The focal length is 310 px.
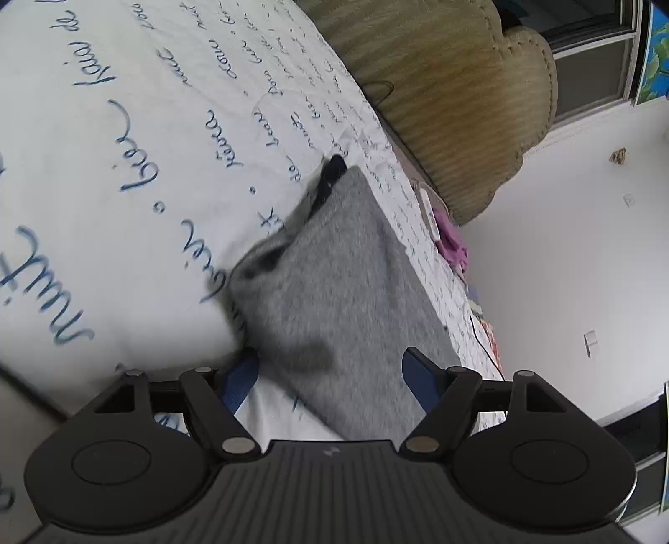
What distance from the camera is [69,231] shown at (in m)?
0.08

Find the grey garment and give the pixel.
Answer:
(346,293)

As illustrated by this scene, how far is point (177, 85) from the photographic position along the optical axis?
140mm

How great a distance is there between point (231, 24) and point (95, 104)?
21.6cm

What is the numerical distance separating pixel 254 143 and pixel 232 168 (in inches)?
1.65

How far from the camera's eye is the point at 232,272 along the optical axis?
0.470ft

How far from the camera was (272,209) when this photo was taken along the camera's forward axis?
0.19 meters

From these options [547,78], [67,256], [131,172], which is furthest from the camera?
[547,78]

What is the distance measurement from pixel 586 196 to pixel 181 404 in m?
2.47

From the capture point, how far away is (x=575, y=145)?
1.30 m

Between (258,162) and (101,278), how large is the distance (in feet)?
0.44

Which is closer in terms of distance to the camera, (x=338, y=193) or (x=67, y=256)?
(x=67, y=256)

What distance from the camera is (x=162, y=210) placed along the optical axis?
117 mm

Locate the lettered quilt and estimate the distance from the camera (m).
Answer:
(104, 146), 0.095 m

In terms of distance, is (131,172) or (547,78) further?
(547,78)

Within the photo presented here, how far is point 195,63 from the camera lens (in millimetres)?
160

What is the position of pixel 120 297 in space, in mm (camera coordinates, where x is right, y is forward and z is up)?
(-73, 91, -7)

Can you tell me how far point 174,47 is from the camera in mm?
143

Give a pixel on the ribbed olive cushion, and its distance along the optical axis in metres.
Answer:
[452, 84], 0.869 metres

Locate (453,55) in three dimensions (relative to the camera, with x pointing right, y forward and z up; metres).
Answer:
(0.387, 0.746, 0.706)

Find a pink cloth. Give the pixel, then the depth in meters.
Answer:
[453,247], 0.970 meters
